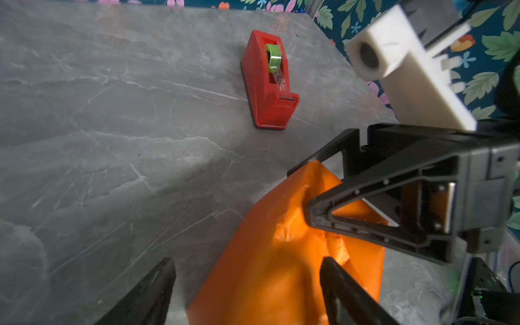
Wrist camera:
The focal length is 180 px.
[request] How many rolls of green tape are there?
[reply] Just one
[request] State the gripper-frame displacement from the fingertips to the red tape dispenser at (x=267, y=84).
[reply] Right: 33 mm, then up: 65 mm, then forward: 251 mm.
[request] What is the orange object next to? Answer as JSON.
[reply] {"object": "orange object", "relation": "next to", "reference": "black robot gripper"}
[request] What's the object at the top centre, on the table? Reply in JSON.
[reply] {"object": "red tape dispenser"}
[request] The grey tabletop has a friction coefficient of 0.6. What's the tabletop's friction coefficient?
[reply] It's 0.6
